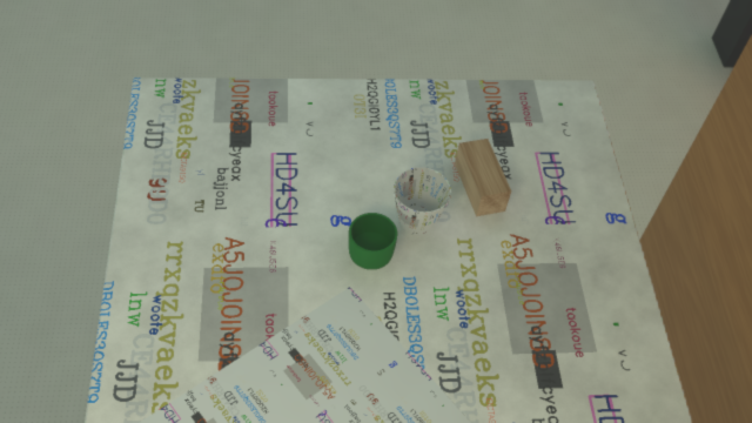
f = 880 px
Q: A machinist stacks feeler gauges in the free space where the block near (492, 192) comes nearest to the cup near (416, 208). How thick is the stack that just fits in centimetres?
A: 4.1
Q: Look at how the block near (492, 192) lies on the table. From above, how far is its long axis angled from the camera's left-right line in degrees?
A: 75
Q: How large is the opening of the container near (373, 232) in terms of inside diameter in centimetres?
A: 4.9
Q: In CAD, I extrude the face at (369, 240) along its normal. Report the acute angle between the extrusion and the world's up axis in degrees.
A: 0
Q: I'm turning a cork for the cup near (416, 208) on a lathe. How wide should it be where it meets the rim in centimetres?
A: 6.1
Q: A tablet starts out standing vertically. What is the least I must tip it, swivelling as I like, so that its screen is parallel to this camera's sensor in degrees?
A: 53
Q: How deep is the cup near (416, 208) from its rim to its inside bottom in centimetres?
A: 5.6
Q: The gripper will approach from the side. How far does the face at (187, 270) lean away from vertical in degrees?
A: 90
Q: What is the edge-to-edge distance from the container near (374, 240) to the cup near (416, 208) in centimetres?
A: 1.4
